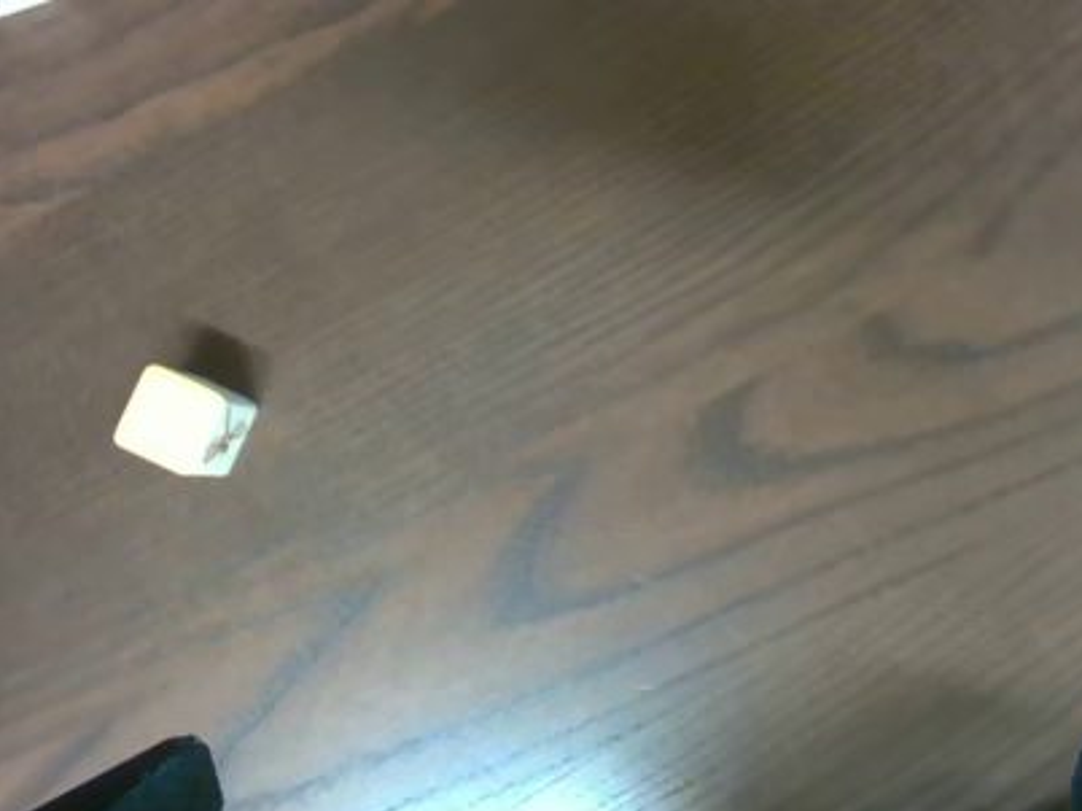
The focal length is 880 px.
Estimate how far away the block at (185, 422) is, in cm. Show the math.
Physical size ≈ 3.3 cm
Edge pixels: (165, 468), (205, 380)
Size in the image = sqrt((205 - 165)^2 + (468 - 380)^2) = 97 px
Distance = focal length * physical size / size in the image = 880 * 3.3 / 97 = 29.9 cm
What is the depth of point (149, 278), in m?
0.327
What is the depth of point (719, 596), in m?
0.331
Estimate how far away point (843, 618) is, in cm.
33.2
